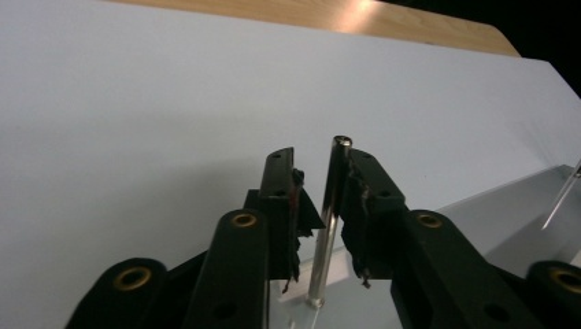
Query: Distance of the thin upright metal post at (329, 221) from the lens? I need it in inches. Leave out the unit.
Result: 3.9
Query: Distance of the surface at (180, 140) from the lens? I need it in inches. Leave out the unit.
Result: 5.3
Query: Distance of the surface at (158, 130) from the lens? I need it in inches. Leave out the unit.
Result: 5.2
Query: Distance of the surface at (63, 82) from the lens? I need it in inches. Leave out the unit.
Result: 4.9
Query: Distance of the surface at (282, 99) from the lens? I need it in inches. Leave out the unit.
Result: 6.9
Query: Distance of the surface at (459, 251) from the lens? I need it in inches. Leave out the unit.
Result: 2.4
